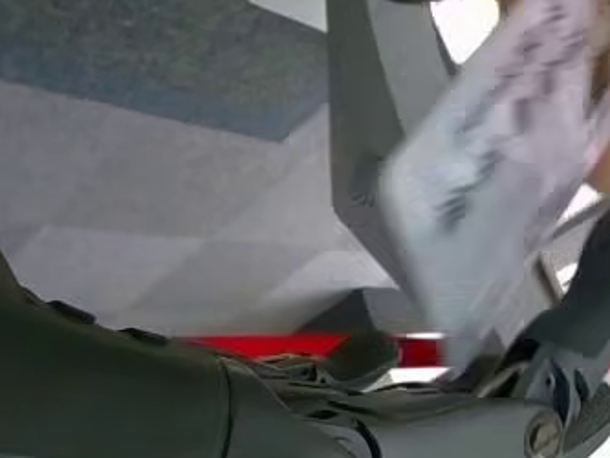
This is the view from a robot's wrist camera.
Is the gap between the camera and the spot at [345, 305] smaller than 2 metres?
Nope

Okay, the spot at [141, 118] versus the spot at [105, 292]: which one's closer to the camera?
Should be the spot at [141, 118].

How far off is the spot at [294, 213] from whoever took this picture?
2.52 metres, roughly.

what is distance of the spot at [429, 68] to the camera
About 1.48 metres from the camera.

